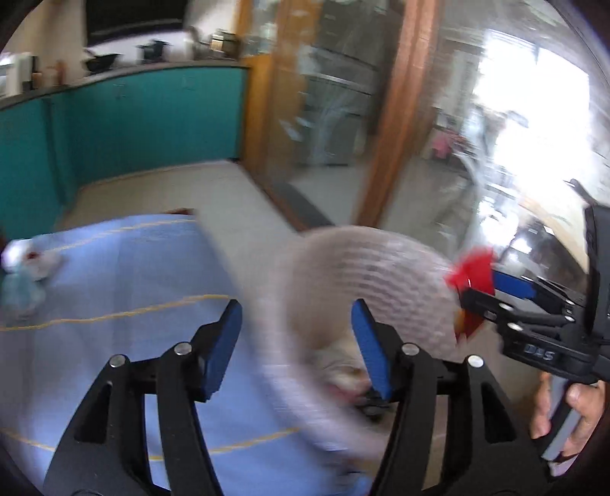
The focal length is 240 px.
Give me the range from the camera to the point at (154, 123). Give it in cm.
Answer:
Around 118.3 cm.
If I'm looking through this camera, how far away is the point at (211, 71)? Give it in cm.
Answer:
The point at (211, 71) sits about 115.6 cm away.
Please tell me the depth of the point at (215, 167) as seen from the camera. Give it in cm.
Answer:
Close to 159.6 cm.
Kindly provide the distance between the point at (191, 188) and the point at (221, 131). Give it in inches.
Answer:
About 20.0 in, straight-line.
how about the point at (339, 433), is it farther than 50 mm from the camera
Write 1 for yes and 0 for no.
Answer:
1
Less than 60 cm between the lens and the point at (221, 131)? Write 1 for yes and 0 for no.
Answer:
0
